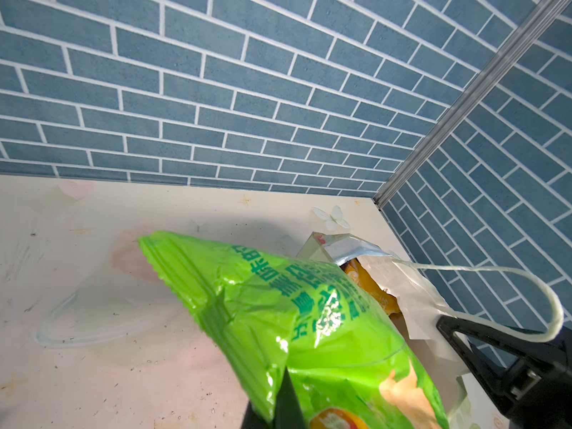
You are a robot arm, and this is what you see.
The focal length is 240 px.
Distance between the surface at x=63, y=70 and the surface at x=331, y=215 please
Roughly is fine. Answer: That's roughly 59 centimetres.
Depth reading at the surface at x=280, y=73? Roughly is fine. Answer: The depth is 45 centimetres.
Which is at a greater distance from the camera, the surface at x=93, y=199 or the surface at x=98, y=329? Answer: The farther one is the surface at x=93, y=199.
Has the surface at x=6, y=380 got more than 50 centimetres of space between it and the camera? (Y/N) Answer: N
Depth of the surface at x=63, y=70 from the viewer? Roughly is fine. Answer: Approximately 34 centimetres.
